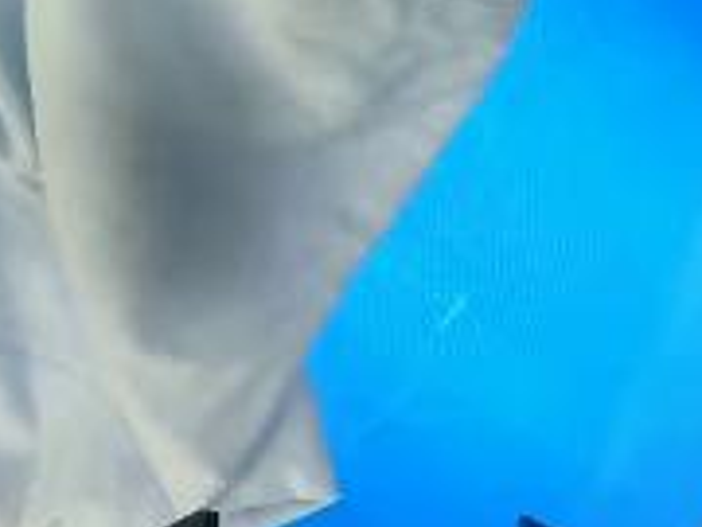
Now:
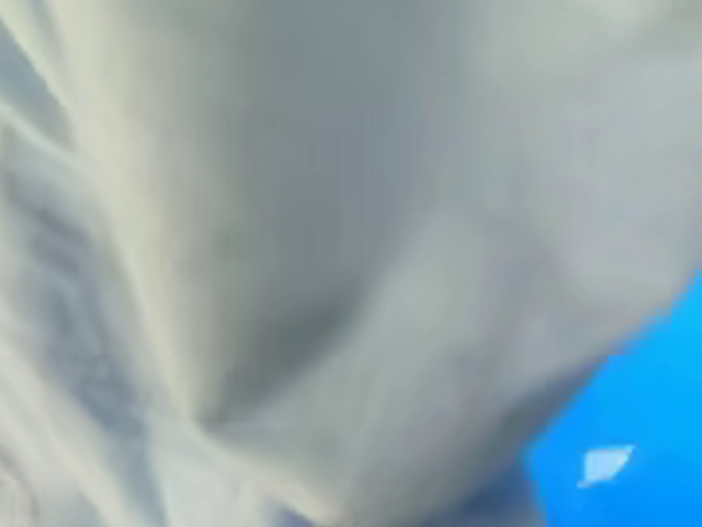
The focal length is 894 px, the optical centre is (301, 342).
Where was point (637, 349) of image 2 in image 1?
[357, 282]
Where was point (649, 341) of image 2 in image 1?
[363, 277]
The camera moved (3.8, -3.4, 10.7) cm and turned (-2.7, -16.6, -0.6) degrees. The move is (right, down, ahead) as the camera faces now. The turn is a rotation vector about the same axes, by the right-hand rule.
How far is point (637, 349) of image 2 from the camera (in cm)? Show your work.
In image 1: (357, 282)
Lens distortion: small
With the camera's turn undone = (357, 282) rotated by (2.7, 16.6, 0.6) degrees = (632, 236)
Parallax in y = 236 - 349 = -113 px
Pixels from centre = 236 - 342 = -106 px
Depth = (focal length × move down - pixels from centre × move ahead) / parallax = (894 × (-3.4) - (-106) × 10.7) / (-113) = (-3039.6 - (-1134.2)) / (-113) = -1905.4 / (-113) = 16.9 cm
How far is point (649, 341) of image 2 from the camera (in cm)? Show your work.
In image 1: (363, 277)
Lens distortion: small
With the camera's turn undone = (363, 277) rotated by (2.7, 16.6, 0.6) degrees = (638, 231)
Parallax in y = 231 - 341 = -110 px
Pixels from centre = 231 - 342 = -111 px
Depth = (focal length × move down - pixels from centre × move ahead) / parallax = (894 × (-3.4) - (-111) × 10.7) / (-110) = (-3039.6 - (-1187.7)) / (-110) = -1851.9 / (-110) = 16.8 cm
